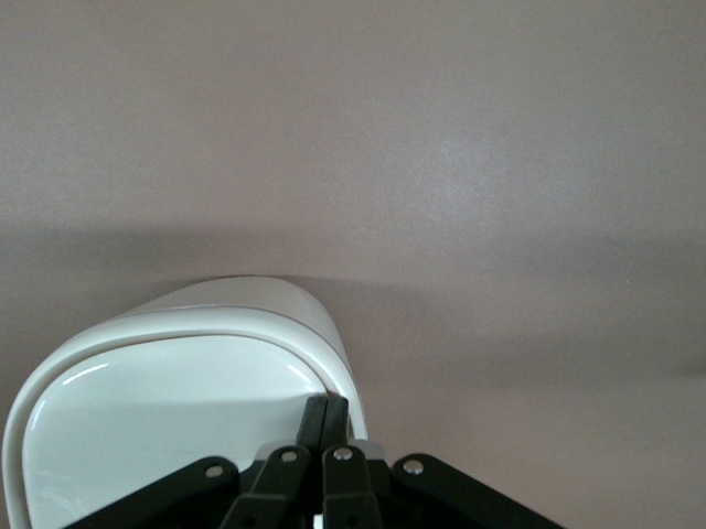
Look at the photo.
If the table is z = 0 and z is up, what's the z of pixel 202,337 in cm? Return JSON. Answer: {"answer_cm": 12.9}
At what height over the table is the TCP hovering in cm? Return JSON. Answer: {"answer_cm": 13.1}
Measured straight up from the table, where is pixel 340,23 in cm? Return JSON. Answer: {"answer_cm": 0.0}
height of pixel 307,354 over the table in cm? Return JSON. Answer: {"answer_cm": 12.8}
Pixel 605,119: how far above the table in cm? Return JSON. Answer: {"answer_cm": 0.0}
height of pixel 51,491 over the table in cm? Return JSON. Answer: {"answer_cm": 12.3}
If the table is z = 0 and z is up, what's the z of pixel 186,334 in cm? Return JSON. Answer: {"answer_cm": 12.6}
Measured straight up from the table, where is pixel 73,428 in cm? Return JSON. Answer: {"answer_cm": 12.5}
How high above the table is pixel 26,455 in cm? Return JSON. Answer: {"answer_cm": 12.4}
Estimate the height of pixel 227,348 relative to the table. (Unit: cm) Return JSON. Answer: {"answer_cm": 12.9}
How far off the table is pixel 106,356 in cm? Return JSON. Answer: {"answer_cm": 12.7}
